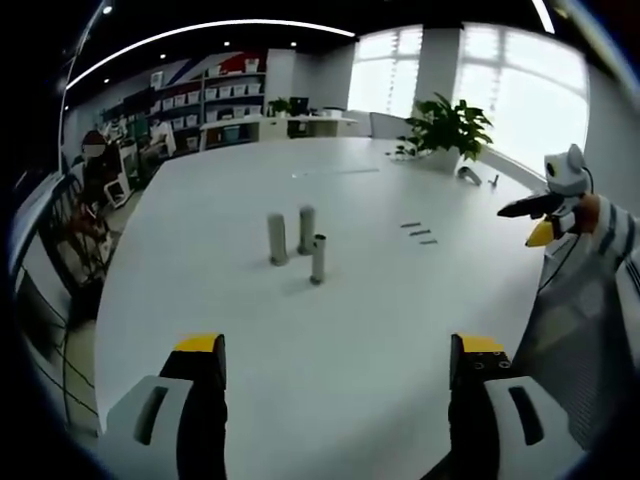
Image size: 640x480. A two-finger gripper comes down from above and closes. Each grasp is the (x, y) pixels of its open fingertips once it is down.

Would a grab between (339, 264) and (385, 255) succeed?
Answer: No

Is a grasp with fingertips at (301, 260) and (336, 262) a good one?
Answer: Yes

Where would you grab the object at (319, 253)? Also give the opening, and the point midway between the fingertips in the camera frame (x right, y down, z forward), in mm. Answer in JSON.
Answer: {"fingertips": [[303, 259], [334, 261]], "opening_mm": 35, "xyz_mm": [-17, 17, 234]}

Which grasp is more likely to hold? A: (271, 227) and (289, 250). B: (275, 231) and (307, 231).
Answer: A

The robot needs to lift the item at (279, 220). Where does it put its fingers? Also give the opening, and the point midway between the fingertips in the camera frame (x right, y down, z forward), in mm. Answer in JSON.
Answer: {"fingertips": [[261, 233], [291, 247]], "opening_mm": 48, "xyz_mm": [-71, -6, 250]}

